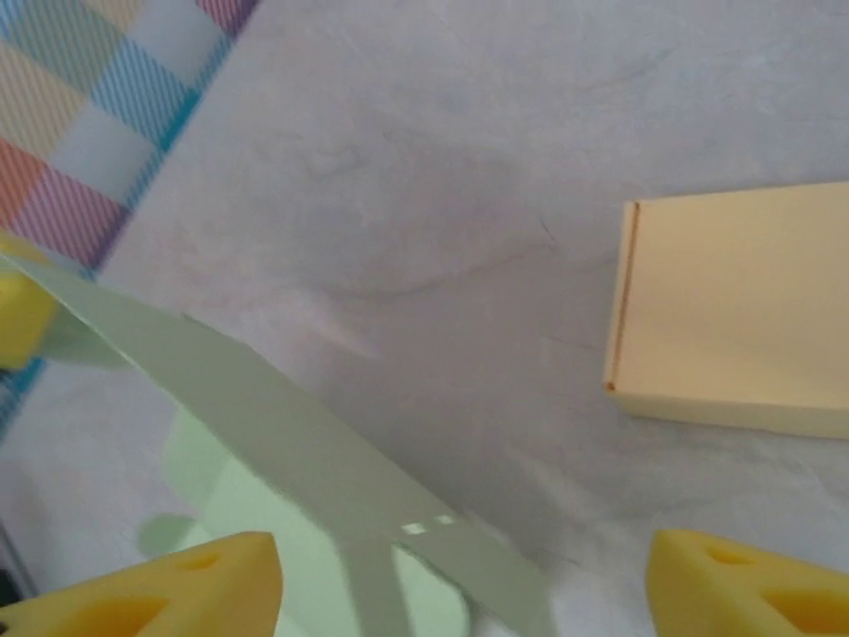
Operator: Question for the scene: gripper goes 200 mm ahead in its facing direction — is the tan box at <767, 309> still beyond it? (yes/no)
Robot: No.
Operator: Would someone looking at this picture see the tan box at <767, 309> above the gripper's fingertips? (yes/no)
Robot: Yes.
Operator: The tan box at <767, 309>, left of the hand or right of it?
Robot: Right.
